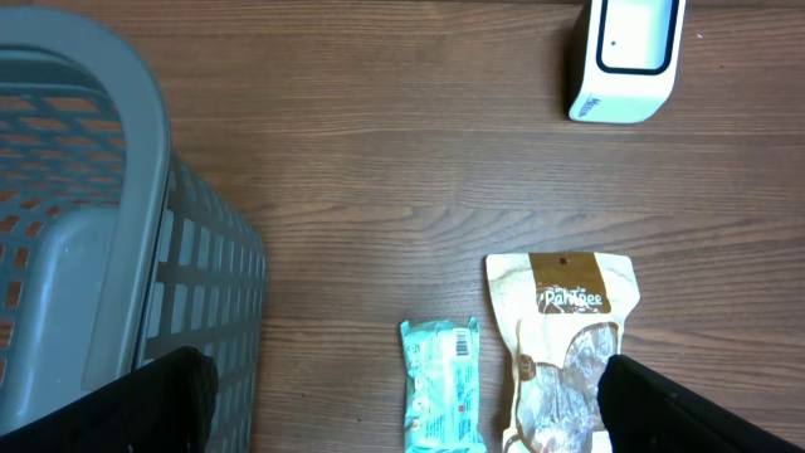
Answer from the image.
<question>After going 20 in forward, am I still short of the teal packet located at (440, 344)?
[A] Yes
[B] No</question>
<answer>[B] No</answer>
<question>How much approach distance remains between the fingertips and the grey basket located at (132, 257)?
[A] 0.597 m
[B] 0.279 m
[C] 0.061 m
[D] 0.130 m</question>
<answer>[C] 0.061 m</answer>
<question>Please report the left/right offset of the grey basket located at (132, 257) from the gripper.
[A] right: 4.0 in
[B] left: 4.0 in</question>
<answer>[B] left: 4.0 in</answer>
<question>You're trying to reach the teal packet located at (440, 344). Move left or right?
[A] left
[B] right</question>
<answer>[B] right</answer>
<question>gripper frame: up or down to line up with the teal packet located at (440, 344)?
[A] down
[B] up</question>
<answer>[A] down</answer>
